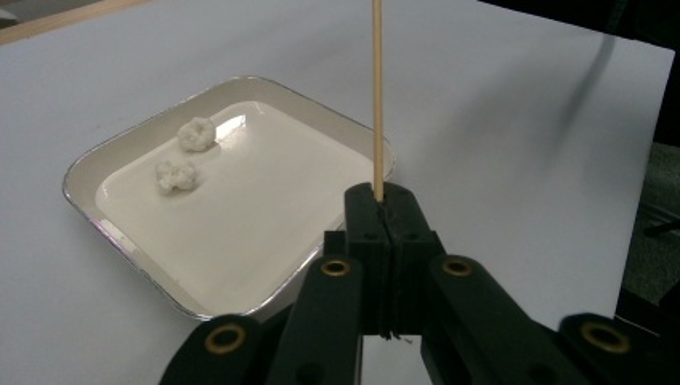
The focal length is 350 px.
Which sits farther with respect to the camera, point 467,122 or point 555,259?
point 467,122

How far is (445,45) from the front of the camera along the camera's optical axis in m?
0.354

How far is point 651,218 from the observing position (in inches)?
40.55

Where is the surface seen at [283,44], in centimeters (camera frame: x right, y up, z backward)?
(-5.7, 14.7, -34.4)

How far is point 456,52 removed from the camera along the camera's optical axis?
345 mm

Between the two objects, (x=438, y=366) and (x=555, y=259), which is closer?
(x=438, y=366)

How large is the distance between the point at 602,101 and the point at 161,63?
1.267 feet

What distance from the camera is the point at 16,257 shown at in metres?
0.179

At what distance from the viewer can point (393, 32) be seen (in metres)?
0.369

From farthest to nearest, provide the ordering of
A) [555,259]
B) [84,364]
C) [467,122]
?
1. [467,122]
2. [555,259]
3. [84,364]

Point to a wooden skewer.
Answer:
[377, 97]

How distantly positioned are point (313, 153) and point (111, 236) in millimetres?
125

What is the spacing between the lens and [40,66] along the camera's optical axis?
29.9 cm

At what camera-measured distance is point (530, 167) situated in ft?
0.780

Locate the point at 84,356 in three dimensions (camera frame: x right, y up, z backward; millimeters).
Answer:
(-111, -71, -149)

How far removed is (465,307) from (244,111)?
23.8 centimetres

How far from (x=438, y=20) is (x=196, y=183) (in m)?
0.332

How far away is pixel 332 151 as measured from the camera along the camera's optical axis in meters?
0.237
